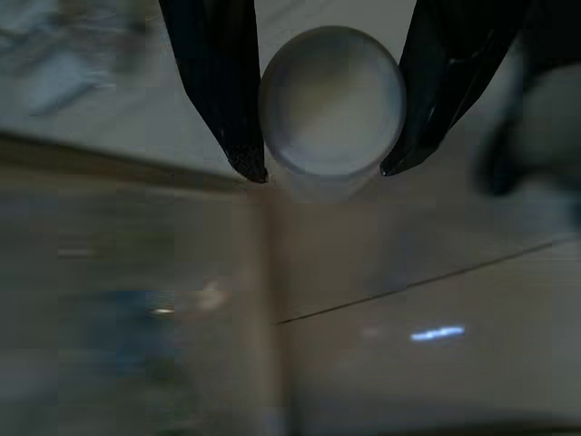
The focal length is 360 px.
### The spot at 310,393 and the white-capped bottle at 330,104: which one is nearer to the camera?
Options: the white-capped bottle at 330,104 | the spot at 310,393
the white-capped bottle at 330,104

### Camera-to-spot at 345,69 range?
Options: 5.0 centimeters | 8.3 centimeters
8.3 centimeters

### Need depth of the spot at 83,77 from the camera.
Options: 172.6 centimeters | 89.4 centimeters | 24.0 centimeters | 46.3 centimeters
89.4 centimeters

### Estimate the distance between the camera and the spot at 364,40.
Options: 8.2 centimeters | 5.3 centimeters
8.2 centimeters

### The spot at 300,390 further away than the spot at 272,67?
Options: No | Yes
Yes

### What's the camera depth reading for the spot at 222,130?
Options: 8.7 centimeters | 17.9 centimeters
8.7 centimeters

